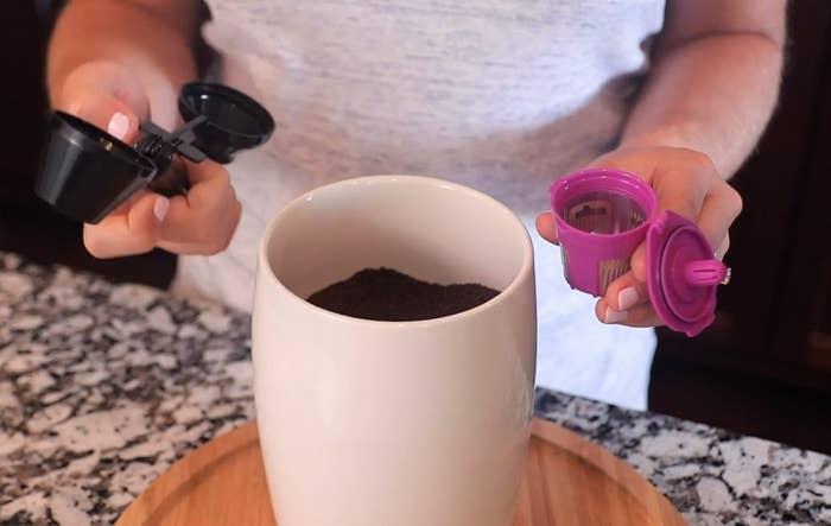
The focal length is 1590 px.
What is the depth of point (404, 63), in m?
0.880
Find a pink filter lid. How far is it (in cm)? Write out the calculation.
Location: (682, 273)
Endpoints: (667, 210), (695, 335)
Span in pixels = sqrt((695 - 667)^2 + (335 - 210)^2) = 128 px
Real span: about 5.0 cm
Depth = focal length * real span / span in pixels = 1590 * 5.0 / 128 = 62.1 cm
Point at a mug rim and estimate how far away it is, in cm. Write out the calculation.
Location: (388, 179)
Endpoints: (260, 246), (533, 253)
Span in pixels = sqrt((533 - 260)^2 + (253 - 246)^2) = 273 px
Real span: about 10.4 cm
Depth = focal length * real span / span in pixels = 1590 * 10.4 / 273 = 60.6 cm
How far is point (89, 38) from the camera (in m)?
0.903
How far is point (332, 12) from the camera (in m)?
0.874
